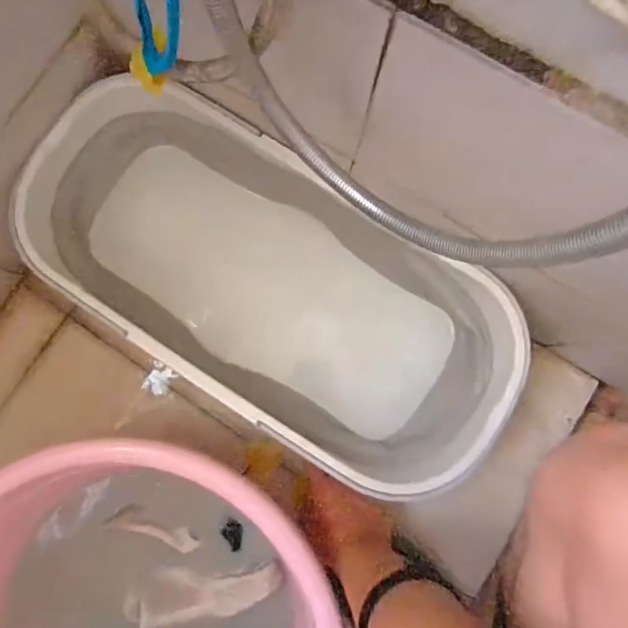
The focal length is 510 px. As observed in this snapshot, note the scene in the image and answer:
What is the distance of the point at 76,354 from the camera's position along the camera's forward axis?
646mm

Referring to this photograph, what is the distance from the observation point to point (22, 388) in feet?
2.057

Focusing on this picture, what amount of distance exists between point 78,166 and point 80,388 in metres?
0.285

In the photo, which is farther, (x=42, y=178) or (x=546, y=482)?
(x=42, y=178)

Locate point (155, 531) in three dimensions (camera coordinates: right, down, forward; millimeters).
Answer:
(-180, 242, 569)

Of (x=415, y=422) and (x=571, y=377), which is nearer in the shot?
(x=415, y=422)

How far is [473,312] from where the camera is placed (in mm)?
560

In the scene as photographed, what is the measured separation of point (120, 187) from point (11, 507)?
1.205ft

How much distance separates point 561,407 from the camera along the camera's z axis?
2.235 feet

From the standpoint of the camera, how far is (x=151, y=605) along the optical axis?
1.850 ft

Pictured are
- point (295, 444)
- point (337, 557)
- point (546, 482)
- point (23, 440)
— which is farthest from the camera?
point (23, 440)

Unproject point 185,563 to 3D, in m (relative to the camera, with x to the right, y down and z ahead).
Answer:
(-0.147, 0.278, 0.573)

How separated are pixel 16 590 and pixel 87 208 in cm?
41.4

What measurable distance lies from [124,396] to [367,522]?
1.113ft

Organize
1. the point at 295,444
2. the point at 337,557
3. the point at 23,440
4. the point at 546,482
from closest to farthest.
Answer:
the point at 546,482 < the point at 295,444 < the point at 337,557 < the point at 23,440

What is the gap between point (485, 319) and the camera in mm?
549

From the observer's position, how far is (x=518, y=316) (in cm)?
51.1

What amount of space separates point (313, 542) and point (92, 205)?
0.460m

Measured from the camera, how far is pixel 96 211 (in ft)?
1.935

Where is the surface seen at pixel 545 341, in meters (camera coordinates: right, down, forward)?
(0.299, 0.033, 0.688)

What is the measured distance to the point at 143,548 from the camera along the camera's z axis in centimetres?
57.0

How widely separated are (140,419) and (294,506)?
0.228 meters

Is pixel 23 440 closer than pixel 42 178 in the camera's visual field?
No
